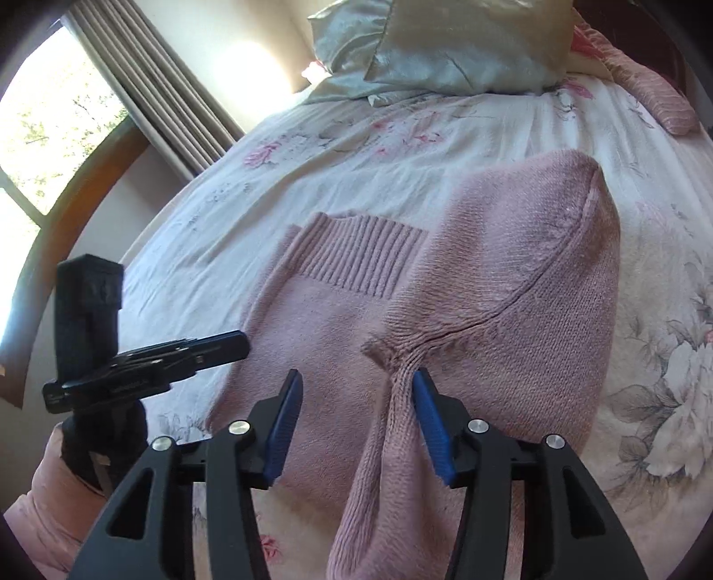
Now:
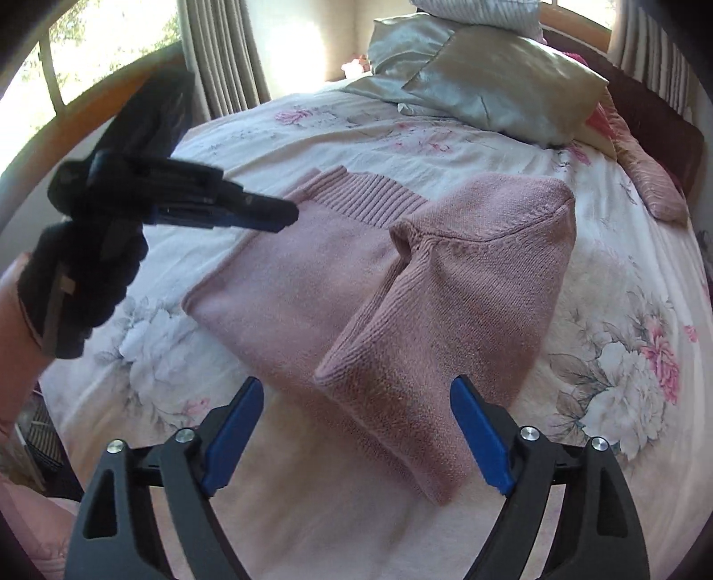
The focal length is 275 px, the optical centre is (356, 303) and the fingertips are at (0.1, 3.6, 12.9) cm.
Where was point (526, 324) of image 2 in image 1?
[564, 423]
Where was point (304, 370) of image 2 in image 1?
[336, 496]
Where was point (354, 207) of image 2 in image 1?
[347, 272]
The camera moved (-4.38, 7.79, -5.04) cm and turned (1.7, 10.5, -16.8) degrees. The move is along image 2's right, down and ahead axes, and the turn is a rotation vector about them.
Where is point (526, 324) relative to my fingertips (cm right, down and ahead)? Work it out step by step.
In image 1: (564, 423)
Lens distortion: too large to triangulate
Depth: about 16.2 cm
Right of the camera: about 11.7 cm
Down from the camera: about 1.4 cm
Offset = (right, down, depth) - fingertips = (11.7, 1.4, 16.2) - (0.1, 3.6, 12.9) = (11.6, -2.2, 3.3) cm
Would closing now pinch that exact spot? no
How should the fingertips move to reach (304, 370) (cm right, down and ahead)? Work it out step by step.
In image 1: (336, 496)
Lens distortion: too large to triangulate
Depth: about 20.0 cm
Right of the camera: about -3.9 cm
Down from the camera: about 5.0 cm
Offset = (right, down, depth) - fingertips = (-3.9, 5.0, 20.0) - (0.1, 3.6, 12.9) = (-4.0, 1.4, 7.1) cm
Would closing now pinch that exact spot? no
